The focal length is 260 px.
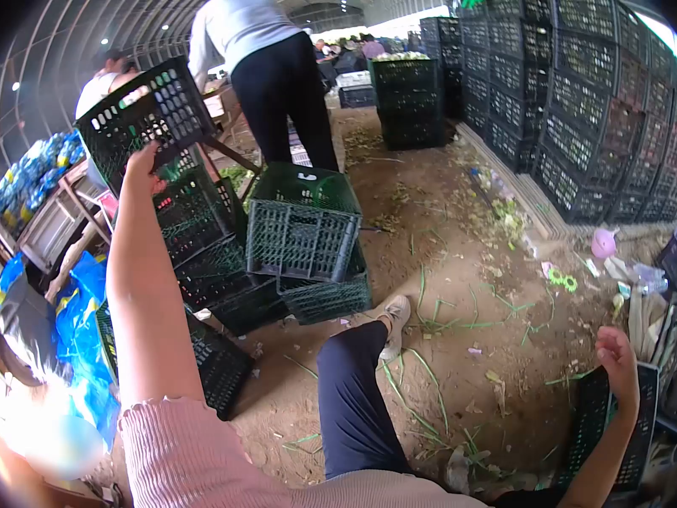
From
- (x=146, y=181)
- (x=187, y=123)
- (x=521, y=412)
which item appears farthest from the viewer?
(x=521, y=412)

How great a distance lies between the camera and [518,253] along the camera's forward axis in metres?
1.012

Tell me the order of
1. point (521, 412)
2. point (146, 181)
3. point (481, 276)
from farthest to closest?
point (481, 276)
point (521, 412)
point (146, 181)

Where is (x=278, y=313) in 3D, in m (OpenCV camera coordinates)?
(-0.242, 0.234, 1.010)

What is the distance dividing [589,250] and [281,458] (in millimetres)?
1716

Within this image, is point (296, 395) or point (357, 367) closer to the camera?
point (357, 367)

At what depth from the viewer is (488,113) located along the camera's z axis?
1396 millimetres

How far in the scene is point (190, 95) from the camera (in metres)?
0.449

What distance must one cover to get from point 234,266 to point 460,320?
80.2 cm

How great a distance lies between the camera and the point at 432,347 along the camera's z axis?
826 mm

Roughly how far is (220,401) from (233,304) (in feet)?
1.213

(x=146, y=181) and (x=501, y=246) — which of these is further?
(x=501, y=246)

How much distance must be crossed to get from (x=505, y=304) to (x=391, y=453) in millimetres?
760

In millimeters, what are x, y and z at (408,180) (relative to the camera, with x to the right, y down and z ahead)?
(436, -465, 1562)

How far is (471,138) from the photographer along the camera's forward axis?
5.344 ft

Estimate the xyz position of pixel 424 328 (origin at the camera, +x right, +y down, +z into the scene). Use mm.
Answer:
(308, 265, 876)

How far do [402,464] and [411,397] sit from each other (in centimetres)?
35.3

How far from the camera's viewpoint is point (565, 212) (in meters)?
0.940

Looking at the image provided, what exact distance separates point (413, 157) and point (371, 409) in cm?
176.7

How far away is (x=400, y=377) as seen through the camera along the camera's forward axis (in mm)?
778

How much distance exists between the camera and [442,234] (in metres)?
1.195

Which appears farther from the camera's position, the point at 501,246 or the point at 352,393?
the point at 501,246

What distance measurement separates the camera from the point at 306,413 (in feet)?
2.502
